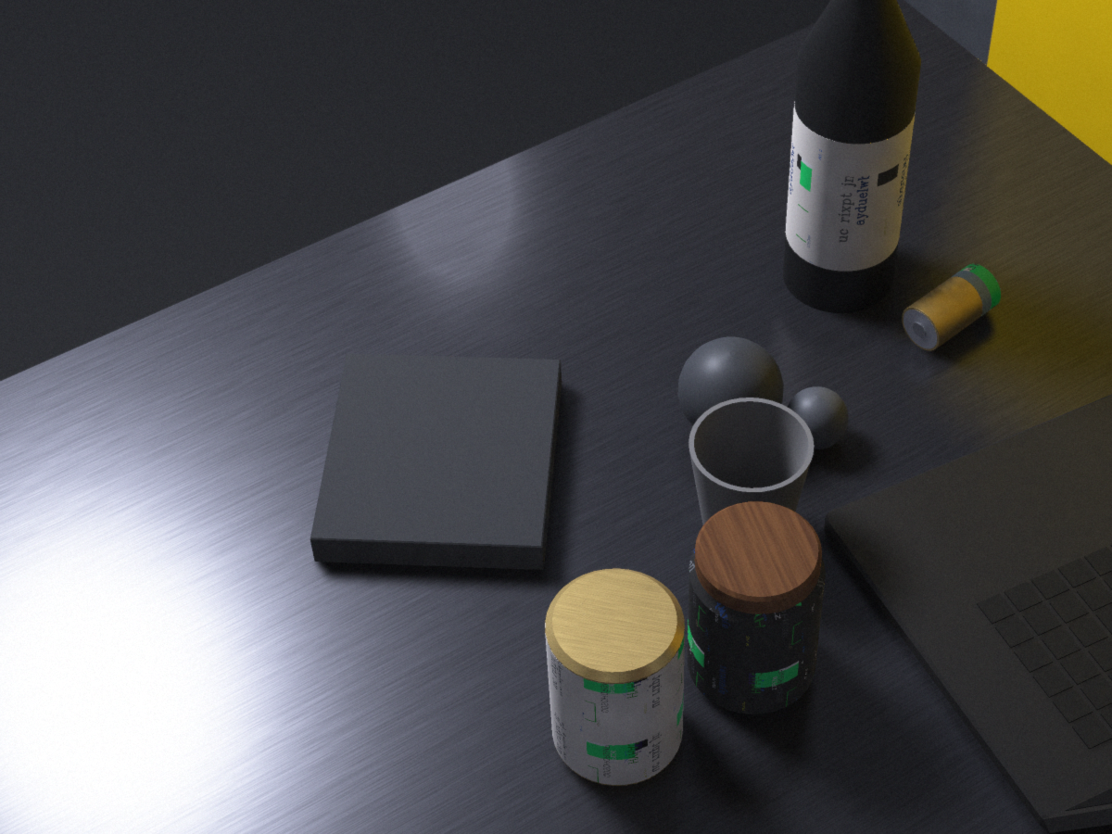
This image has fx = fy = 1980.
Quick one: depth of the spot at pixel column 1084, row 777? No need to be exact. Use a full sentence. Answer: The camera's distance to the spot at pixel column 1084, row 777 comes out to 108 centimeters.
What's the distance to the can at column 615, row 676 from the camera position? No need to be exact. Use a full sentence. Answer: In camera coordinates, the can at column 615, row 676 has a depth of 102 centimeters.
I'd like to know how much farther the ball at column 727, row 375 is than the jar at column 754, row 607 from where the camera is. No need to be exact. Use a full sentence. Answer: The range offset of the ball at column 727, row 375 beyond the jar at column 754, row 607 is 17 centimeters.
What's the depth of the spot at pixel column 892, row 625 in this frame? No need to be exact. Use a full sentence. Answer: From where the picture was taken, the spot at pixel column 892, row 625 is about 117 centimeters away.
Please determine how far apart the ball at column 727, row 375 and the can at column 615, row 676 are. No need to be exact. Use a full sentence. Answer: The Euclidean distance from the ball at column 727, row 375 to the can at column 615, row 676 measures 26 centimeters.
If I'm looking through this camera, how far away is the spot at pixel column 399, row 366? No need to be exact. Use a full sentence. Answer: From the viewpoint of this photo, the spot at pixel column 399, row 366 is 129 centimeters away.
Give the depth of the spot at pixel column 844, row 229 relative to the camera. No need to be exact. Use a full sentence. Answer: The scene depth at the spot at pixel column 844, row 229 is 128 centimeters.
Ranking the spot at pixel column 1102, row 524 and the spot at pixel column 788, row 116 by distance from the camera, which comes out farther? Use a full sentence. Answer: Of the spot at pixel column 1102, row 524 and the spot at pixel column 788, row 116, the one farther from the camera is the spot at pixel column 788, row 116.
